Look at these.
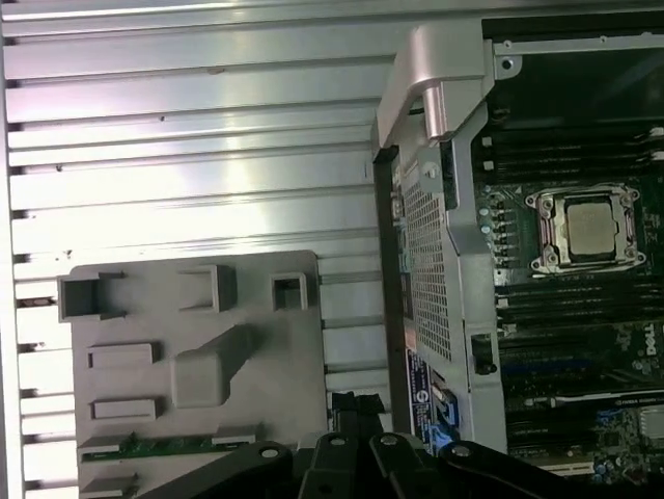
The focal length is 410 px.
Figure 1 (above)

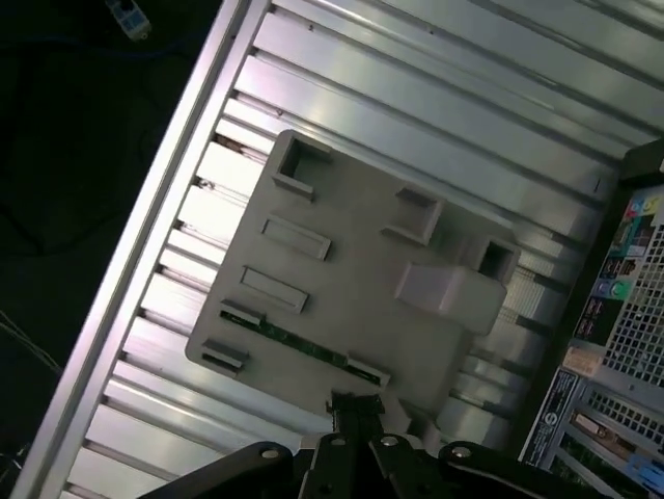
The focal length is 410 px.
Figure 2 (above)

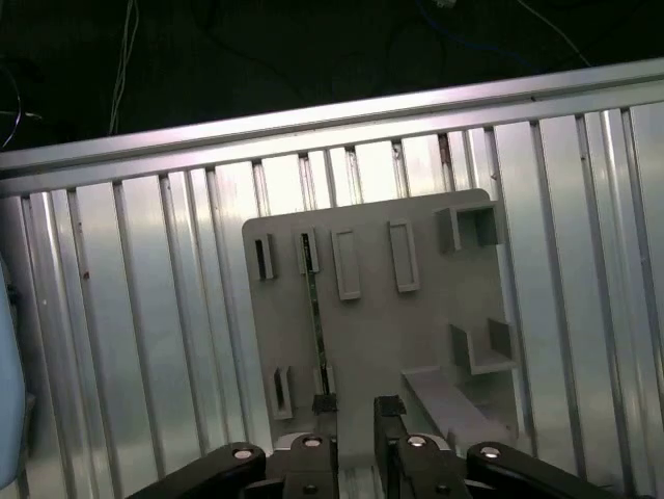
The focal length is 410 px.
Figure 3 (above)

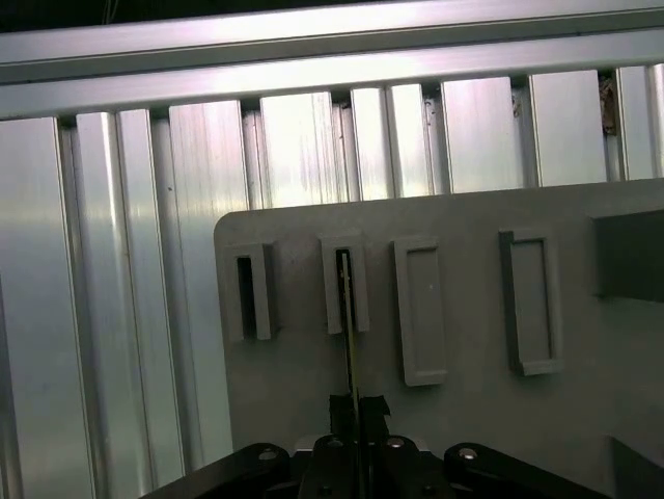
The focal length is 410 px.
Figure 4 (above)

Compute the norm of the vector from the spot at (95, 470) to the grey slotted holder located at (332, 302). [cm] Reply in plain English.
Straight line: 13.3 centimetres.

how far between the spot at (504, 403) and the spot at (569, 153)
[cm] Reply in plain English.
I get 11.3 centimetres.

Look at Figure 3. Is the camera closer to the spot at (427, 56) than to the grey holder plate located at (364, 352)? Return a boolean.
False

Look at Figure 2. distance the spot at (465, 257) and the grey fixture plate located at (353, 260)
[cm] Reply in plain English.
Approximately 9.0 centimetres.

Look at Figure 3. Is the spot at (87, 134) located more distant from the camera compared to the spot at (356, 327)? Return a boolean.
True

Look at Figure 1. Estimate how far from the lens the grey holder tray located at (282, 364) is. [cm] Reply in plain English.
I'd estimate 35.9 centimetres.

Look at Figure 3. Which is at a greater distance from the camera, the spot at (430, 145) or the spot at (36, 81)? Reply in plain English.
Probably the spot at (36, 81).

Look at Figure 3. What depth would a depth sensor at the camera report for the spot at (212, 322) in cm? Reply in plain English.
Looks like 34.9 centimetres.

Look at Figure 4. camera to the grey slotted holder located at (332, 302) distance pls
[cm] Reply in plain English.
About 15.2 centimetres from the camera.

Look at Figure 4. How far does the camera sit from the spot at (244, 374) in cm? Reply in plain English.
It's 17.3 centimetres away.

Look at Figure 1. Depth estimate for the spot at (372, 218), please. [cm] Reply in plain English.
Somewhere near 37.2 centimetres.

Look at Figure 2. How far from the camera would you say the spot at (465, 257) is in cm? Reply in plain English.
It's 32.9 centimetres away.

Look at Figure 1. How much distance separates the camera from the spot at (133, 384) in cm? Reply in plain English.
Depth: 35.3 centimetres.

